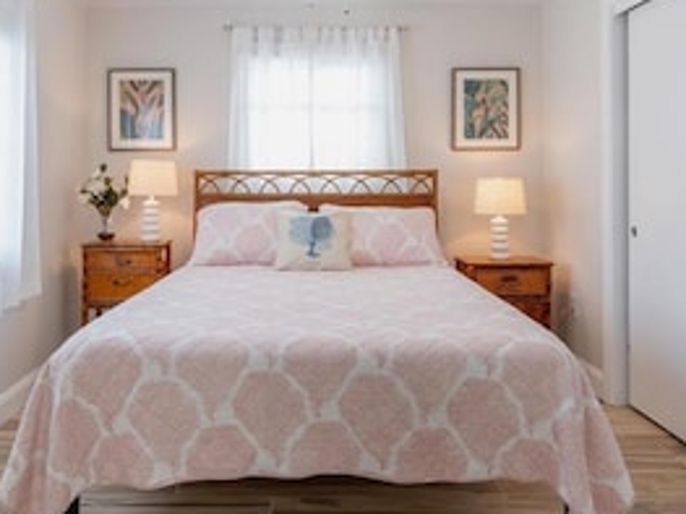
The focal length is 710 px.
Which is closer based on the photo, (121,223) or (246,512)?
(246,512)

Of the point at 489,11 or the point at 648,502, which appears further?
the point at 489,11

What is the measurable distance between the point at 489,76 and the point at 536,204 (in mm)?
921

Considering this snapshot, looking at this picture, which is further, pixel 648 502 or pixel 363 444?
pixel 648 502

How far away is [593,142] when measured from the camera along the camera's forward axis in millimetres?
4035

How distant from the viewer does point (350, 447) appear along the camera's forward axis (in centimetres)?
228

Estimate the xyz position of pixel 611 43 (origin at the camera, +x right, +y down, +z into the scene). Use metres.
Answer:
(1.39, -1.14, 3.72)

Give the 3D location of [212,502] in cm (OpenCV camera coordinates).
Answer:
(-51, 90, 279)

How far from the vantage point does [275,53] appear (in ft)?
15.0

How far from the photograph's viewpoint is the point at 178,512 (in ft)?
8.89

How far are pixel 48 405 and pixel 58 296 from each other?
229cm

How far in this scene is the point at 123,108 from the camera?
459 cm

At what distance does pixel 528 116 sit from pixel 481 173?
501 millimetres

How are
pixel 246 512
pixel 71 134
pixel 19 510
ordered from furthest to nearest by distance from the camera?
pixel 71 134, pixel 246 512, pixel 19 510

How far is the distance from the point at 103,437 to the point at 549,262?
3012 mm

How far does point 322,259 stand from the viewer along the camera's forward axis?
384cm

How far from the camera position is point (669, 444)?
3.49 meters

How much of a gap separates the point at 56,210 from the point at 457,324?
276 centimetres

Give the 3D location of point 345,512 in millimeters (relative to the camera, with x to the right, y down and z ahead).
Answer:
(-9, 906, 2768)

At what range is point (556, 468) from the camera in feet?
7.51

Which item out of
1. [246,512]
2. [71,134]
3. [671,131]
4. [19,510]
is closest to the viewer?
[19,510]

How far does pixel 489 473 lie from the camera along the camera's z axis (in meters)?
2.28

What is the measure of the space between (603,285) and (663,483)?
46.4 inches
